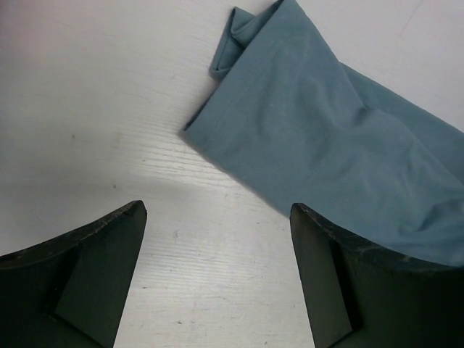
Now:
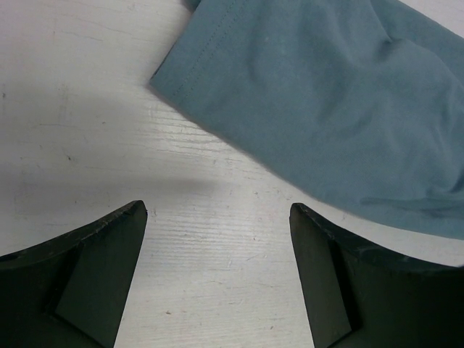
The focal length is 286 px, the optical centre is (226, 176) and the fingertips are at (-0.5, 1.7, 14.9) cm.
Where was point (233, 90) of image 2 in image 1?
[245, 141]
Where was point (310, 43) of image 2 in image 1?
[304, 109]
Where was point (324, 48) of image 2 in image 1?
[314, 113]
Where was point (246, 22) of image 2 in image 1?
[257, 92]
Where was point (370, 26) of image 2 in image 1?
[350, 97]
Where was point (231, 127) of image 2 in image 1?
[241, 169]
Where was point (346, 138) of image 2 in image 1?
[331, 181]
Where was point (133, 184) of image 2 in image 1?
[161, 210]
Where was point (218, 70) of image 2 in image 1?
[234, 126]
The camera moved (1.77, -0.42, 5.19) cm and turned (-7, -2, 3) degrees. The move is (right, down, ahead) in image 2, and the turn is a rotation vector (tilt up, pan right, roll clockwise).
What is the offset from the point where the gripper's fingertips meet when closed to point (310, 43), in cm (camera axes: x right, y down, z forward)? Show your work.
In image 1: (304, 109)
Lens distortion: small
With the camera's turn undone = (304, 109) rotated by (7, 2, -3) degrees = (313, 65)
Disparity in y = 65 − 43 = 22 px
Pixels from centre = 65 − 176 = -111 px
Depth = (focal length × move down − pixels from centre × move ahead) / disparity = (286 × (-0.42) − (-111) × 5.19) / 22 = (-120.12 − (-576.09)) / 22 = 455.97 / 22 = 20.7 cm
Right of the camera = (x − centre x) × depth / focal length = (310 − 226) × 20.7 / 286 = 6.1 cm
Down from the camera = (y − centre y) × depth / focal length = (43 − 176) × 20.7 / 286 = -9.6 cm
From the fingertips = (right, down, depth) − fingertips = (6.1, -9.6, 20.7) − (-0.5, 1.7, 14.9) = (6.6, -11.3, 5.8) cm
Between the fingers? no
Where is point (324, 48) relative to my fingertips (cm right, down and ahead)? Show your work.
In image 1: (314, 113)
Lens distortion: small
With the camera's turn undone = (314, 113) rotated by (7, 2, -3) degrees = (324, 69)
Disparity in y = 69 − 48 = 21 px
Pixels from centre = 69 − 176 = -107 px
Depth = (focal length × move down − pixels from centre × move ahead) / disparity = (286 × (-0.42) − (-107) × 5.19) / 21 = (-120.12 − (-555.33)) / 21 = 435.21 / 21 = 20.7 cm
Right of the camera ≈ 7.2 cm
Down from the camera ≈ -9.4 cm
From the fingertips = (right, down, depth) − fingertips = (7.2, -9.4, 20.7) − (-0.5, 1.7, 14.9) = (7.7, -11.1, 5.8) cm
Between the fingers? no
